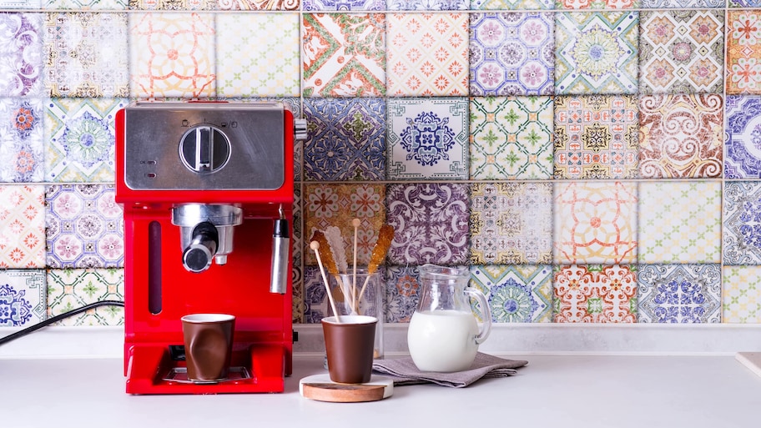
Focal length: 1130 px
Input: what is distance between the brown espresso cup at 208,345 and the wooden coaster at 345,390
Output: 15 centimeters
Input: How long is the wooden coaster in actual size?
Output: 9 centimeters
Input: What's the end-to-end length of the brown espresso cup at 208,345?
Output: 7 centimeters
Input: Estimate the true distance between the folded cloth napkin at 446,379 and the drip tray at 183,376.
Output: 28 centimeters
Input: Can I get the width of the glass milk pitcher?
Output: 8 centimeters
